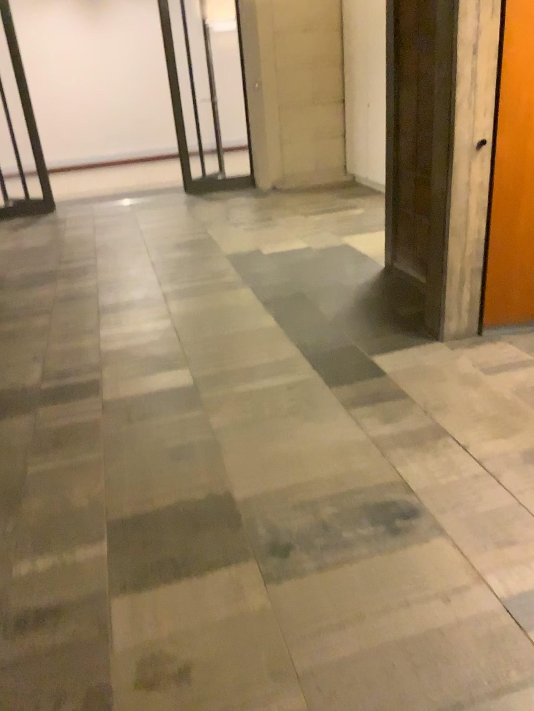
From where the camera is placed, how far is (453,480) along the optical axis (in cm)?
213

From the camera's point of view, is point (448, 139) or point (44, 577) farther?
point (448, 139)

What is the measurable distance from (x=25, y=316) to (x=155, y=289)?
0.89 metres

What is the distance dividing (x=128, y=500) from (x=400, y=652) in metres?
1.08

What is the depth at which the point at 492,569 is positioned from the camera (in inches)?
69.1

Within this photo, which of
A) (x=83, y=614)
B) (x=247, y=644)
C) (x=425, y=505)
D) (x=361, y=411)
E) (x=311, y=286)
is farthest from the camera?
(x=311, y=286)

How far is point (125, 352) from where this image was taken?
11.1 feet

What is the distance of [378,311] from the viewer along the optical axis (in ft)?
11.8

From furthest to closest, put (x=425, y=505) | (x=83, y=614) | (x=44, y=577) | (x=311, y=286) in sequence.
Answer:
1. (x=311, y=286)
2. (x=425, y=505)
3. (x=44, y=577)
4. (x=83, y=614)

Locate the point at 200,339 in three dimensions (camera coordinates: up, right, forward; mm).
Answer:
(51, -377, 3424)

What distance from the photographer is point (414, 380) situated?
2822 mm

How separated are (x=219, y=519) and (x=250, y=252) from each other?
311 cm

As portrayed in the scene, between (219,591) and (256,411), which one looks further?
(256,411)

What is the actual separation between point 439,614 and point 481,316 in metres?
1.87

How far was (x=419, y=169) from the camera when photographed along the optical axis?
12.0 ft

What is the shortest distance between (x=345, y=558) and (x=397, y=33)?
124 inches

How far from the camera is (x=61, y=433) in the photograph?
2.63 m

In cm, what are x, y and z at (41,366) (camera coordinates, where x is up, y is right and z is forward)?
(-10, -124, 330)

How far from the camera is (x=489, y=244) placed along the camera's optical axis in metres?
2.96

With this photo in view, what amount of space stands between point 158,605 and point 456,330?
81.7 inches

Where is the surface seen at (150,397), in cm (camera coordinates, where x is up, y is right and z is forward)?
(-24, -56, 288)

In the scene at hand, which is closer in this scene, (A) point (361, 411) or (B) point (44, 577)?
(B) point (44, 577)

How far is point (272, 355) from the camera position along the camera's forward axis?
316 cm
